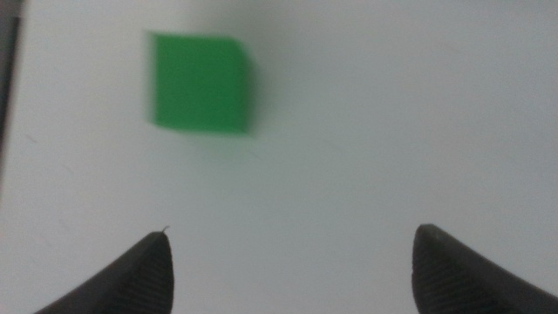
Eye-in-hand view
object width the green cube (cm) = 5
